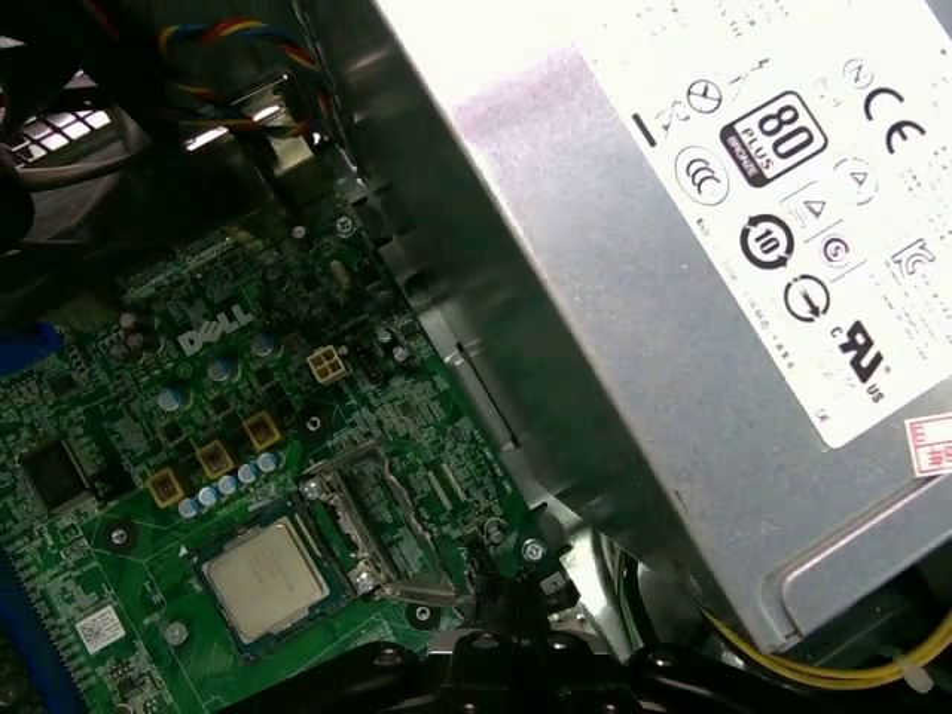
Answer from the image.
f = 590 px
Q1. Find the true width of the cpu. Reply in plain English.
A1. Close to 31 mm.

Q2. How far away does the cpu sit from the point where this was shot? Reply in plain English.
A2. 194 mm or so.

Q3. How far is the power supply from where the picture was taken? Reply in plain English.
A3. Around 70 mm.

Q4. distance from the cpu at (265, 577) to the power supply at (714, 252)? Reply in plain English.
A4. 179 mm or so.

